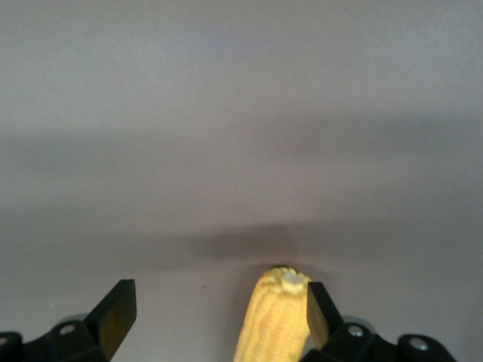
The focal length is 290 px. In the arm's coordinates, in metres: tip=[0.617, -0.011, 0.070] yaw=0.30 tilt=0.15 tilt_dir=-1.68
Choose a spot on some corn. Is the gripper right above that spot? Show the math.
Corn: at (274, 333)
Spot straight below the gripper: (234, 232)
Error right in the picture ≈ 0.031 m
Error up in the picture ≈ -0.060 m
Picture right, in the arm's axes = (cos(yaw), sin(yaw)) = (cos(0.30), sin(0.30)) = (0.955, 0.296)
Picture up, in the arm's axes = (-sin(yaw), cos(yaw)) = (-0.296, 0.955)
Move = error right × picture right + error up × picture up = 0.031 × (0.955, 0.296) + (-0.060) × (-0.296, 0.955) = (0.047, -0.048) m
Target = tip + move = (0.617, -0.011) + (0.047, -0.048) = (0.664, -0.059) m
Distance to move = √(0.047² + (-0.048)²) = 0.067 m
Lined up (within 0.02 m)? 0.067 ≥ 0.02, so no
